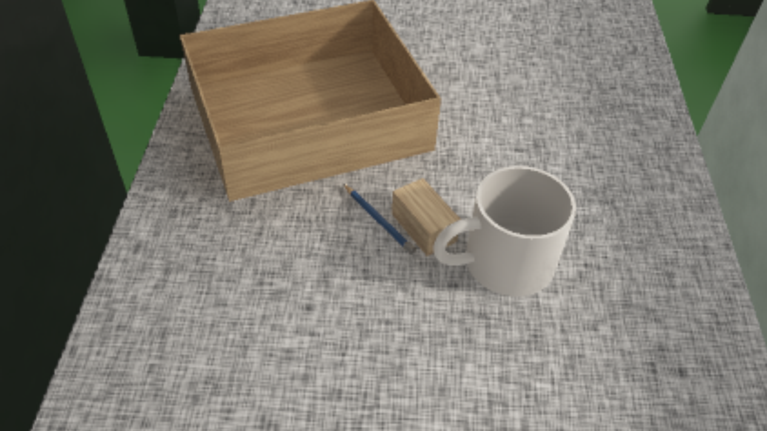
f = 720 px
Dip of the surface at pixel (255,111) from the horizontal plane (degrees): 0
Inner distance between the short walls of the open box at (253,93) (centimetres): 21
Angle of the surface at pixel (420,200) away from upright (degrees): 90
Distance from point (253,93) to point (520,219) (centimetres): 32
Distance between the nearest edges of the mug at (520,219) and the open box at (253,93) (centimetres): 11
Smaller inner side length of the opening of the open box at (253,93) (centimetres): 18
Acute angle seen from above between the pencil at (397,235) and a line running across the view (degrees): 51
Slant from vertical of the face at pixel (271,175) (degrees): 0
